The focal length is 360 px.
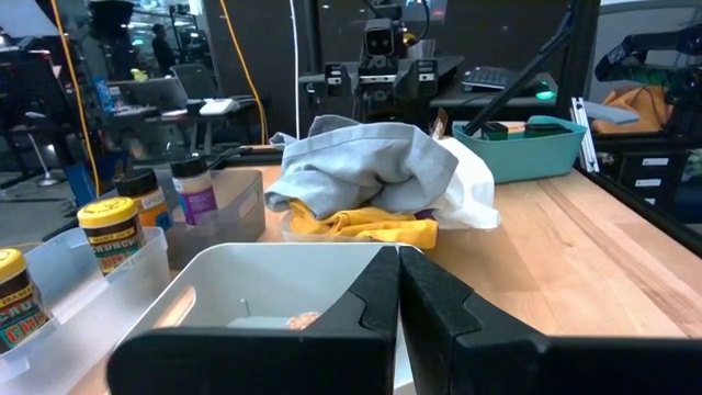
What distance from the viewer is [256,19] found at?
265.3 cm

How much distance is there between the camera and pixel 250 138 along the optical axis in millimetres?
2731

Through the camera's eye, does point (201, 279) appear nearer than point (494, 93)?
Yes

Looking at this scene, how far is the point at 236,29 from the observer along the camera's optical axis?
2.724 m

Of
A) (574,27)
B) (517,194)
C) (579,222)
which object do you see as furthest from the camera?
(574,27)

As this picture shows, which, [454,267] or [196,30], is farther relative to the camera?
[196,30]

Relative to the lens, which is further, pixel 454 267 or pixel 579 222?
pixel 579 222

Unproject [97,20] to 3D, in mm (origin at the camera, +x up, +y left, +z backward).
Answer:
(1411, 2014, -2749)

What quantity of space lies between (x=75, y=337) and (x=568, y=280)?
46.2 centimetres

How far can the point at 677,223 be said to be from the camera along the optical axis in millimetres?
449

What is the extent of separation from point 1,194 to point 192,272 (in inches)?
161.50

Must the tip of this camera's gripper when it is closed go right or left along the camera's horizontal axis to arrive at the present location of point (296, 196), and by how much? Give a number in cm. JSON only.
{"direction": "left", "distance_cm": 6.2}

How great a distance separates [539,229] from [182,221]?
1.609 feet

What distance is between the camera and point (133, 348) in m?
0.035

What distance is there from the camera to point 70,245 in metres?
0.415

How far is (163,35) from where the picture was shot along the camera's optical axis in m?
3.218

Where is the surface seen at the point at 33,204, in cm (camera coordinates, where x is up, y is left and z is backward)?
(-3.5, 262.7, -287.5)

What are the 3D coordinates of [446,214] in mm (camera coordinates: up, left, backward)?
(-14, -94, -358)

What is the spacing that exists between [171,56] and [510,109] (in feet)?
10.953

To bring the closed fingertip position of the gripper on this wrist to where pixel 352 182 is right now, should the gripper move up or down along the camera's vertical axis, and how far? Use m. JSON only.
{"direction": "up", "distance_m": 0.036}

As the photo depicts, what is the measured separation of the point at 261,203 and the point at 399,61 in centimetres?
30.4

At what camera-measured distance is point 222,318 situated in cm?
32.2

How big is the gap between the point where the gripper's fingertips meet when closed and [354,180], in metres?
0.233

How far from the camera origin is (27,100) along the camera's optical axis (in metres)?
1.989

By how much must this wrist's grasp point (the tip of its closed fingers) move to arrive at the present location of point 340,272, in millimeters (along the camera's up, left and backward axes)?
(-47, 22, -214)

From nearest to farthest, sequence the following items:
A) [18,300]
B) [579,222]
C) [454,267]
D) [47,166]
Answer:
[18,300] → [454,267] → [579,222] → [47,166]

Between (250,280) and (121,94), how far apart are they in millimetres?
2783
